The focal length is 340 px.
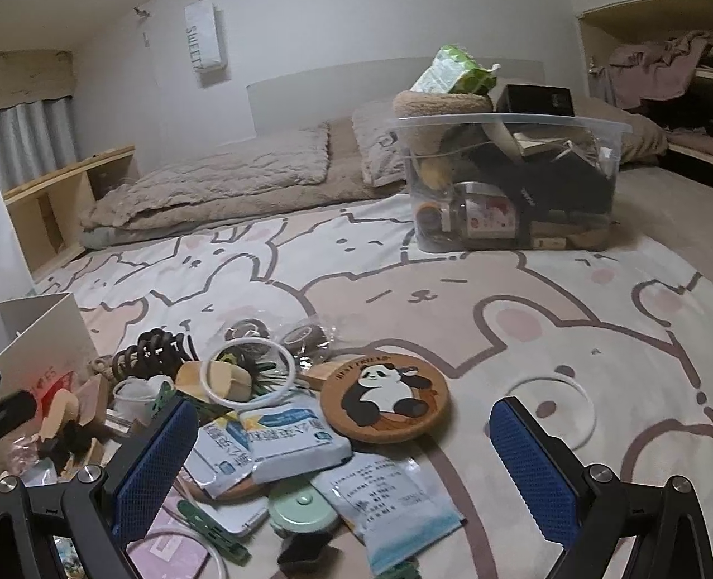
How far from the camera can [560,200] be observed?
16.81 inches

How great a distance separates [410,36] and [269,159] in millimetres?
719

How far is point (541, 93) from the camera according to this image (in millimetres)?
368

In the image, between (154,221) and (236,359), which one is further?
(154,221)

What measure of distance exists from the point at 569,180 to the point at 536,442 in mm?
463

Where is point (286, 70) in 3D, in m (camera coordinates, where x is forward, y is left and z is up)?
(1.063, 0.251, 0.806)

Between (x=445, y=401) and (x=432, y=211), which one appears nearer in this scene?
(x=445, y=401)

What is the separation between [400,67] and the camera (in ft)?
3.471

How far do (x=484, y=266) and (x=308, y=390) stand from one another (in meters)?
0.298

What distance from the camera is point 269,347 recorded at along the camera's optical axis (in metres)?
0.310

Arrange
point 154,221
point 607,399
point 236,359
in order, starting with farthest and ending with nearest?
point 154,221
point 236,359
point 607,399

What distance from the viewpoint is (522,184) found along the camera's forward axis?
0.433 meters

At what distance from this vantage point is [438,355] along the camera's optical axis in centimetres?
30.7

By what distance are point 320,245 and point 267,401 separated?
15.16 inches

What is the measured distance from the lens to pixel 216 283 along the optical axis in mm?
538

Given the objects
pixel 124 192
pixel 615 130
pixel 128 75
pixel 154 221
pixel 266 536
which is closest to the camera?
pixel 266 536

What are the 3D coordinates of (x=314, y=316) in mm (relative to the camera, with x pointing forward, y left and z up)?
(406, 50, -32)

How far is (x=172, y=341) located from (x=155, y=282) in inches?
14.27

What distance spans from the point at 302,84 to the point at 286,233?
76.1 cm

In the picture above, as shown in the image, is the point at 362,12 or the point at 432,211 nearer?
the point at 432,211

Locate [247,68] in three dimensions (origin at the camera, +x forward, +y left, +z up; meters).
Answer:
(1.050, 0.398, 0.831)

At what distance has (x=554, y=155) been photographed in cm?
39.8

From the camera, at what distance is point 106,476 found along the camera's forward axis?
0.058 metres
